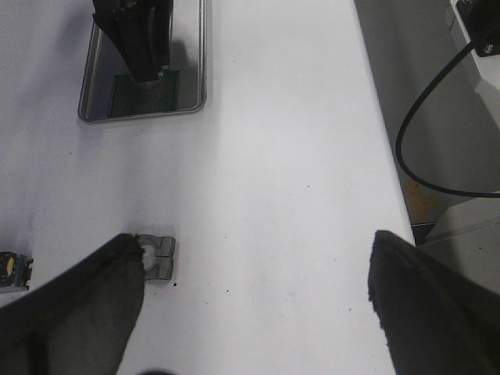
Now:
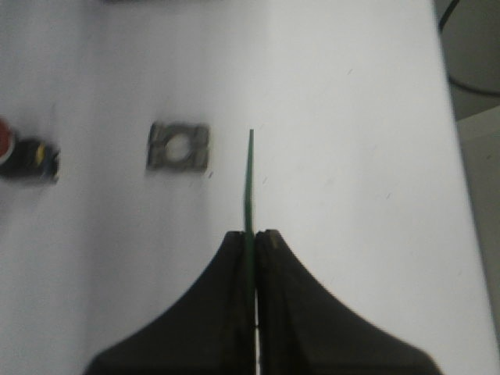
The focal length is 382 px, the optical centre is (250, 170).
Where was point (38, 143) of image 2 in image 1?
[10, 255]
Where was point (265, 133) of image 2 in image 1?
[228, 243]
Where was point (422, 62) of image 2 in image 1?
[376, 174]
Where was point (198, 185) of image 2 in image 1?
[161, 296]
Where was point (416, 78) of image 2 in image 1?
[371, 190]
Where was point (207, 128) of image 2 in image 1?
[172, 239]
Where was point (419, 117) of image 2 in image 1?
[376, 229]
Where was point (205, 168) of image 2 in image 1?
[168, 279]
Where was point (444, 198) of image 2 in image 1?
hidden
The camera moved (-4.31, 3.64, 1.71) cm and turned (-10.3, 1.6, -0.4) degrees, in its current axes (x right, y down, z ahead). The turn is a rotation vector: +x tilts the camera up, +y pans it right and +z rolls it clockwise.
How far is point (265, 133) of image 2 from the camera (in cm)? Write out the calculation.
Same point in image 1: (228, 243)
Lens distortion: small
Without the rotation = (228, 243) rotated by (10.3, -1.6, 0.4) degrees = (217, 173)
Disparity in x = 217 − 265 = -48 px
Pixels from centre = 217 − 250 = -33 px
Depth = (focal length × move right − pixels from centre × move ahead) / disparity = (382 × (-4.31) − (-33) × 1.71) / (-48) = (-1646.42 − (-56.43)) / (-48) = -1589.99 / (-48) = 33.1 cm
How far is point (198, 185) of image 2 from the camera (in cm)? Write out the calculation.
Same point in image 1: (161, 296)
Lens distortion: small
Without the rotation = (161, 296) rotated by (10.3, -1.6, 0.4) degrees = (153, 223)
Disparity in x = 153 − 198 = -45 px
Pixels from centre = 153 − 250 = -97 px
Depth = (focal length × move right − pixels from centre × move ahead) / disparity = (382 × (-4.31) − (-97) × 1.71) / (-45) = (-1646.42 − (-165.87)) / (-45) = -1480.55 / (-45) = 32.9 cm
